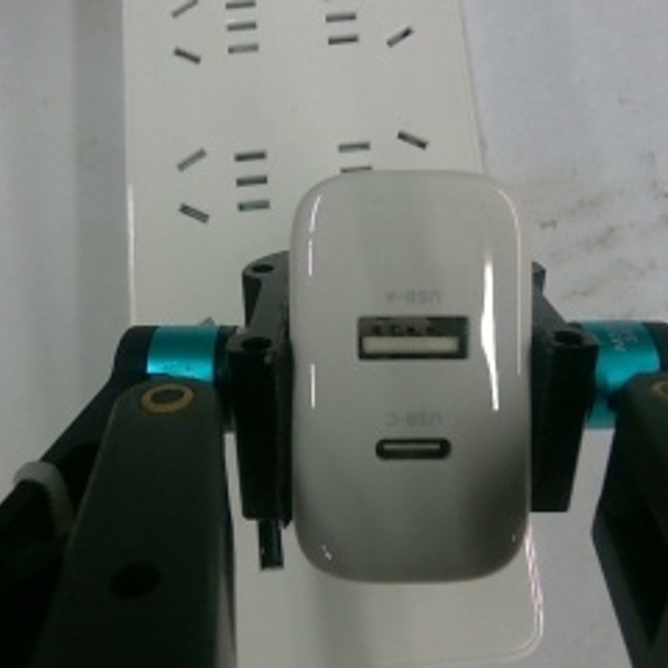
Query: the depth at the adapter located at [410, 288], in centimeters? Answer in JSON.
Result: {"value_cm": 9}
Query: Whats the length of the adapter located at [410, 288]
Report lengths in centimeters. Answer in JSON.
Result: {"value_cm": 6}
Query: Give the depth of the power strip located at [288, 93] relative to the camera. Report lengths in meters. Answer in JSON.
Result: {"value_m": 0.15}
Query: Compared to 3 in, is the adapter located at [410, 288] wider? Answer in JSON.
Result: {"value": false}
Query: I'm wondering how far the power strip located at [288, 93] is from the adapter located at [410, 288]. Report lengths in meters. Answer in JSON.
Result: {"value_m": 0.08}
